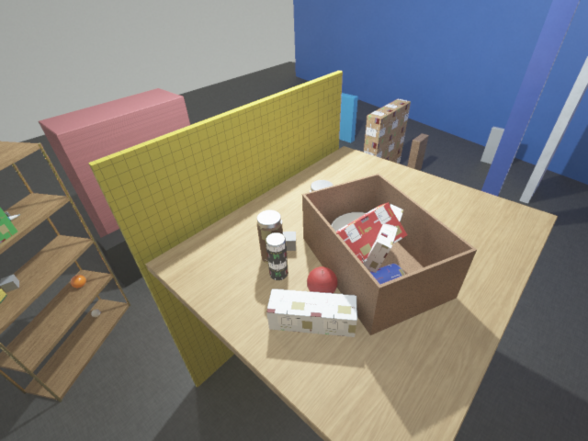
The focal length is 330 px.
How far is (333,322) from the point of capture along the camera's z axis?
73.6 centimetres

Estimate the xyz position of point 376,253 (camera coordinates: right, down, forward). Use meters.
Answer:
(0.195, 0.077, 0.772)

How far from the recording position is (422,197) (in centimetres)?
119.4

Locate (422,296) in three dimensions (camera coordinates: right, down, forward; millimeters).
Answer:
(296, 175, 753)

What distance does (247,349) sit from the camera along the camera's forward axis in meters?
0.747

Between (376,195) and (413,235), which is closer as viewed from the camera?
(413,235)

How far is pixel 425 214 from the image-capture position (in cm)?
84.9

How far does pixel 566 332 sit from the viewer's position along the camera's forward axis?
65.02 inches

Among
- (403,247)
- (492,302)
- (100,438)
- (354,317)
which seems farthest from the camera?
(100,438)

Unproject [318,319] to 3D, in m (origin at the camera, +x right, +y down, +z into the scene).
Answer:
(0.055, 0.223, 0.735)

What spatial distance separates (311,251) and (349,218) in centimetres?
15.8

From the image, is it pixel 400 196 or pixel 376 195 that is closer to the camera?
pixel 400 196

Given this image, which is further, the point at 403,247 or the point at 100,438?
the point at 100,438

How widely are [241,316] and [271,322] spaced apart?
0.096 metres

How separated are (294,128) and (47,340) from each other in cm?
140.9

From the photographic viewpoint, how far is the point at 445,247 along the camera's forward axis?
0.816 metres

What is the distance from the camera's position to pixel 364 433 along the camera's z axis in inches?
23.85

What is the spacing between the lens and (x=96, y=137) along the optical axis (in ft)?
5.515

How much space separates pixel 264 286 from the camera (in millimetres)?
892

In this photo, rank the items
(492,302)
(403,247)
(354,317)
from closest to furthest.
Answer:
1. (354,317)
2. (492,302)
3. (403,247)

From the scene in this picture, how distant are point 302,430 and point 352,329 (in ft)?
2.873

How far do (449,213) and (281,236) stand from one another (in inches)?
24.60

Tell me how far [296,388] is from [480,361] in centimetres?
40.0
